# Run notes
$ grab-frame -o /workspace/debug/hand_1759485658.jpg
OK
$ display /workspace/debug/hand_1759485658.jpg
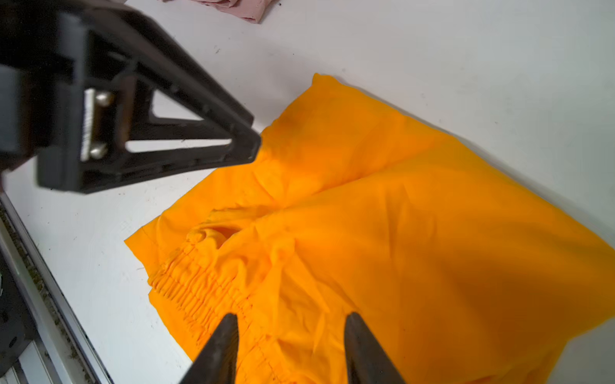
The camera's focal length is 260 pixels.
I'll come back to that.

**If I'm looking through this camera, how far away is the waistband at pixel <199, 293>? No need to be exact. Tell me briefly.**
Around 20 centimetres.

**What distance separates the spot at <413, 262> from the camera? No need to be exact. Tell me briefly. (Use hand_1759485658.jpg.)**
About 19 centimetres from the camera.

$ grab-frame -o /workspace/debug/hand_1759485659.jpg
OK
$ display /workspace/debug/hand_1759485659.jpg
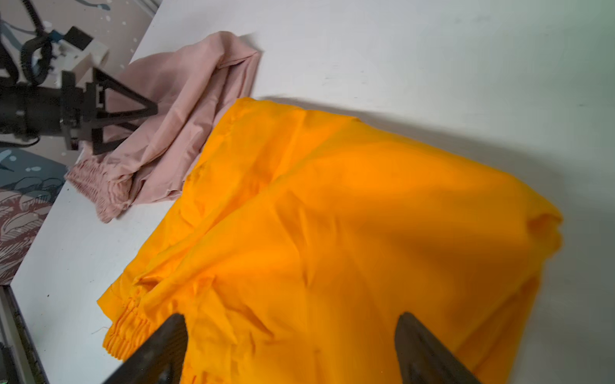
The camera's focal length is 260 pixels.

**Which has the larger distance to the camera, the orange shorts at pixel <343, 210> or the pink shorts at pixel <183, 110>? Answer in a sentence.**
I think the pink shorts.

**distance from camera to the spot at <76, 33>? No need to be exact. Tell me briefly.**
Around 31 centimetres.

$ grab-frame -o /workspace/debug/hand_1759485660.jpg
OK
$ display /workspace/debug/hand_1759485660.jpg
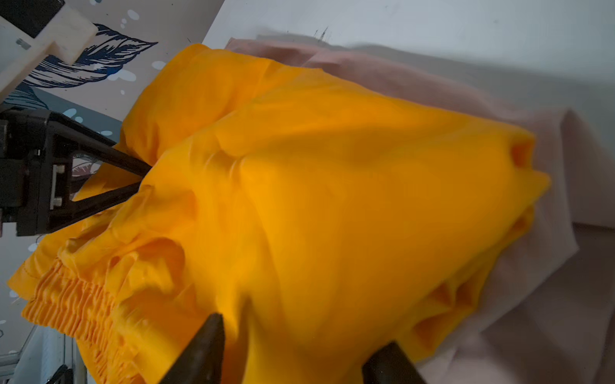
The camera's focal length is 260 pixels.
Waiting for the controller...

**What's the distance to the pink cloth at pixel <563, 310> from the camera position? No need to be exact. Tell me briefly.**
Estimated at 11 centimetres.

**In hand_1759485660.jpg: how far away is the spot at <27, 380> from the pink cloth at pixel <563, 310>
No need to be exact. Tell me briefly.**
About 74 centimetres, straight-line.

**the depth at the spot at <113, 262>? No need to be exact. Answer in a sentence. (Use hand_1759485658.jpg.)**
The depth is 29 centimetres.

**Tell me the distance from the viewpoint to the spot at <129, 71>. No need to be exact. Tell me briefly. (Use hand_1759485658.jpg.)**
Maybe 9 centimetres.

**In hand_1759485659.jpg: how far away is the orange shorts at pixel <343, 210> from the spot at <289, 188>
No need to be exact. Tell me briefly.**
Around 4 centimetres.

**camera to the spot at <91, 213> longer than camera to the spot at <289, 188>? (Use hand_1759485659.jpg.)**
Yes.

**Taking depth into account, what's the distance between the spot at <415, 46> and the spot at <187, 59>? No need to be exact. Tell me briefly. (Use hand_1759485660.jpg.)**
Estimated: 17 centimetres.

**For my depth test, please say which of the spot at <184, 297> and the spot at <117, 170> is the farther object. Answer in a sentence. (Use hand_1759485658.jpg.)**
My answer is the spot at <184, 297>.

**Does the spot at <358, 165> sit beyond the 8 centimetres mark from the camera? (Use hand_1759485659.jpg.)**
Yes.

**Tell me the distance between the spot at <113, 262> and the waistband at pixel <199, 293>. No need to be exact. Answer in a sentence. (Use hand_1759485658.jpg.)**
It comes to 16 centimetres.

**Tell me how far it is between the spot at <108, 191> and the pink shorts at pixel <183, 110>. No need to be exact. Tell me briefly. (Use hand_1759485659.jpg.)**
Around 17 centimetres, point to point.

